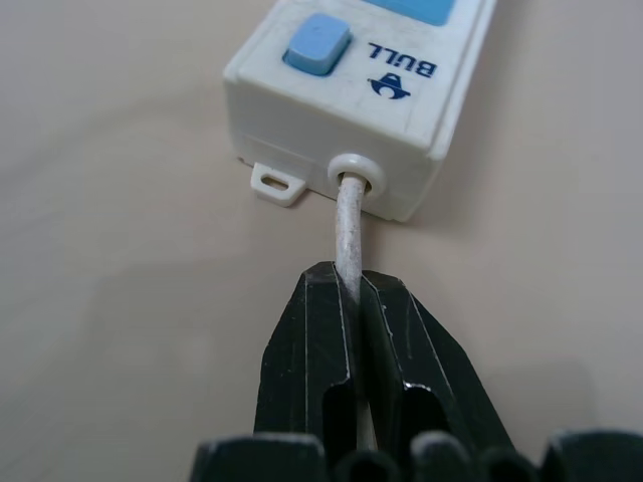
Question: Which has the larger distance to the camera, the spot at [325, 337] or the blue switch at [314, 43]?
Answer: The blue switch at [314, 43] is more distant.

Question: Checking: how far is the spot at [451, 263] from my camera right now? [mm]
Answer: Depth: 124 millimeters.

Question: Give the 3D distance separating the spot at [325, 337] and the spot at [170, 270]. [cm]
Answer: That's roughly 6.5 centimeters.

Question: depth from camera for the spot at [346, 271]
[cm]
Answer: About 8.9 centimeters from the camera.

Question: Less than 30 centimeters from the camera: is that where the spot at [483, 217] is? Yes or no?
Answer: yes

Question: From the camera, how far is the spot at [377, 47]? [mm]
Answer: 116 millimeters.

